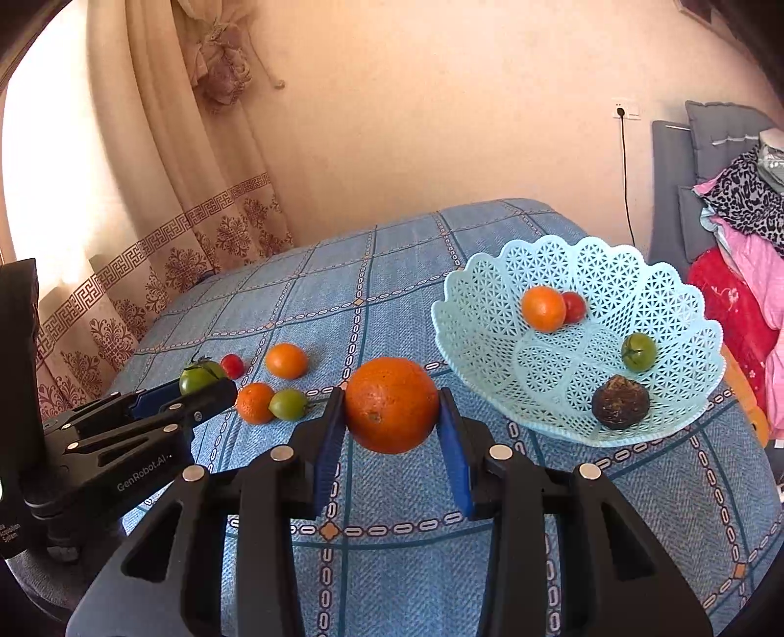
> Which way should the dark fruit at (622,401) be pushed to move it toward the middle of the photo, right or left?
left
> To drag the round orange at (390,394) away from the dark fruit at (622,401), should I pull it leftward in the picture?
yes
